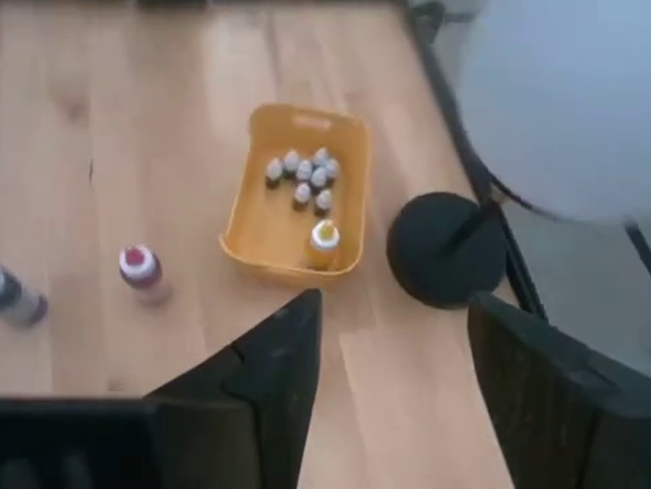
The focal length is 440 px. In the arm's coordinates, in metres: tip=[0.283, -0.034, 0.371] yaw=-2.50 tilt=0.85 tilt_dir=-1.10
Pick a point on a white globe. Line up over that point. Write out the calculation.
White globe: at (629, 101)
Going straight down, the gripper lands at: (293, 433)
Offset right in the image ≈ 0.159 m
Offset up in the image ≈ 0.154 m
Image right, in the arm's axes = (cos(yaw), sin(yaw)) = (cos(-2.50), sin(-2.50)) = (-0.801, -0.598)
Image up, in the arm's axes = (-sin(yaw), cos(yaw)) = (0.598, -0.801)
Move = offset right × image right + offset up × image up = 0.159 × (-0.801, -0.598) + 0.154 × (0.598, -0.801) = (-0.035, -0.218) m
New position = tip + move = (0.283, -0.034) + (-0.035, -0.218) = (0.248, -0.252) m
Distance to move = √((-0.035)² + (-0.218)²) = 0.221 m
Lined up before the move (within 0.02 m)? 0.221 ≥ 0.02, so no
